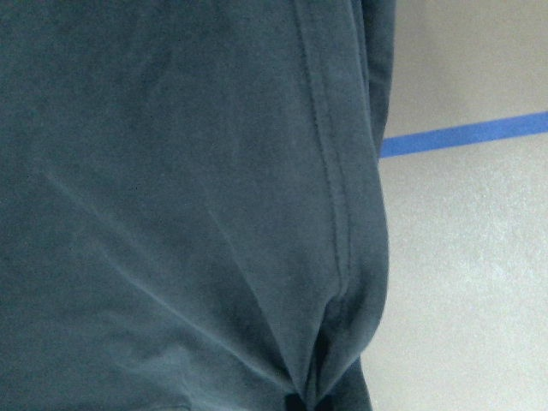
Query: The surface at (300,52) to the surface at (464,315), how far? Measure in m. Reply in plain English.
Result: The 3D distance between the surface at (300,52) and the surface at (464,315) comes to 0.183 metres.
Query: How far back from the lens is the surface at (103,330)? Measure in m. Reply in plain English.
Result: In this image, the depth of the surface at (103,330) is roughly 0.228 metres.
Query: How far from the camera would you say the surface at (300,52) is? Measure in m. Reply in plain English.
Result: Along the camera's viewing axis, the surface at (300,52) is 0.146 metres out.
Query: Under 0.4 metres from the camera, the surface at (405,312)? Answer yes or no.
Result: Yes.
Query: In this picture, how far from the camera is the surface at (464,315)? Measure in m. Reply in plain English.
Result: From where the picture was taken, the surface at (464,315) is about 0.235 metres away.
